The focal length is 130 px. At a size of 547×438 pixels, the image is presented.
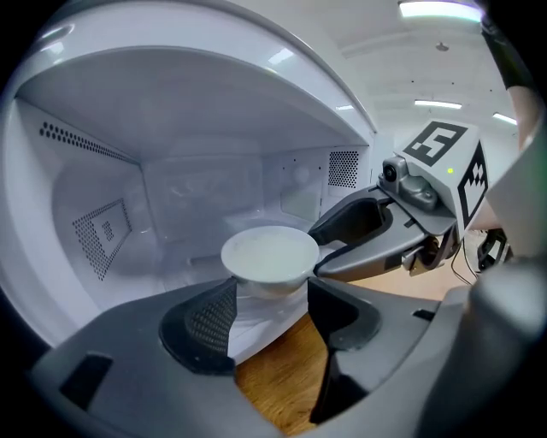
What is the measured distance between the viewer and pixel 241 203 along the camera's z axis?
1.157ft

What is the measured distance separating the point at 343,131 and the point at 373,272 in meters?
0.134

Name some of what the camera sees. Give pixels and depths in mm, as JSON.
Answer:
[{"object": "white sill", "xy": [256, 322], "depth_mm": 104}]

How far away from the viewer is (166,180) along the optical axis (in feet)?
0.694

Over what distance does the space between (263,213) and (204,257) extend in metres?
0.220

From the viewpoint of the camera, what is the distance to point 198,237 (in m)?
0.250

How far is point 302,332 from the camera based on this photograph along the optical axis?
12.7cm

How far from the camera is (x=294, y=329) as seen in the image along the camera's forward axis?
0.131 metres

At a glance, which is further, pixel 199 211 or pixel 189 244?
pixel 199 211

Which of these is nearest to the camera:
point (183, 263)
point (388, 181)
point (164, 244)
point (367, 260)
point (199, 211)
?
point (367, 260)

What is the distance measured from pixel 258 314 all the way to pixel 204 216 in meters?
0.262

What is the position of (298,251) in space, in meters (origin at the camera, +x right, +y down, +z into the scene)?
(0.022, 0.031, 0.113)

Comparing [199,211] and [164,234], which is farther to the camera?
[199,211]

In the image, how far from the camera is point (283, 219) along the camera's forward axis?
326 millimetres

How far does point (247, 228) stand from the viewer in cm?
30.3

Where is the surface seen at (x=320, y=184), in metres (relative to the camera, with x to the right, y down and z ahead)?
(0.085, -0.062, 0.227)

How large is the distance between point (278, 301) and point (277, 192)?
0.824 ft

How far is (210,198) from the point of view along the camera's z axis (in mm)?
294
